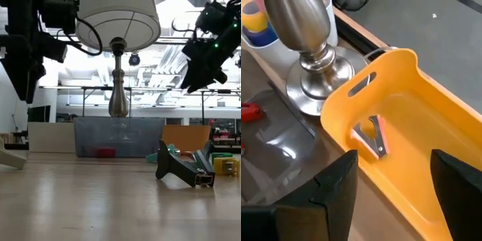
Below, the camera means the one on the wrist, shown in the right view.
Prompt: Depth-wise, which is further back, the surface at (414, 15) or the pink-and-silver staple remover @ (379, 141)?
Response: surface at (414, 15)

Prompt: If I drew a straight line from the yellow bin @ (419, 134) to the surface at (247, 25), how long would it be? (in cm) A rough figure will do.
Response: 34

Prompt: How far off is the pink-and-silver staple remover @ (379, 141) from the surface at (359, 183)? (in cm) A rough figure will do.
Response: 6

Prompt: How far away from the viewer does the yellow bin @ (419, 134) sit? (in cm) A rough figure will do.
Response: 29

Prompt: Checking: how far is the surface at (478, 33) from the surface at (448, 60)? (in cm) A rough figure will do.
Response: 32

Prompt: How distant is the surface at (414, 15) from the surface at (306, 39)? (in cm) A rough figure will do.
Response: 158

Prompt: is the surface at (306, 39) closer than 10 centimetres to the camera
Response: no

Prompt: Estimate the camera's range to the surface at (478, 33). (in cm) A rough figure will do.
Response: 142

